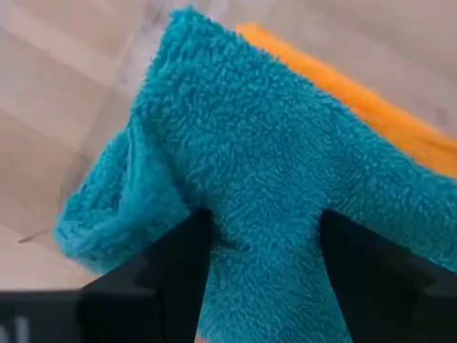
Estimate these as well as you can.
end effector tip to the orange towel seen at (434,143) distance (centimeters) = 8.0
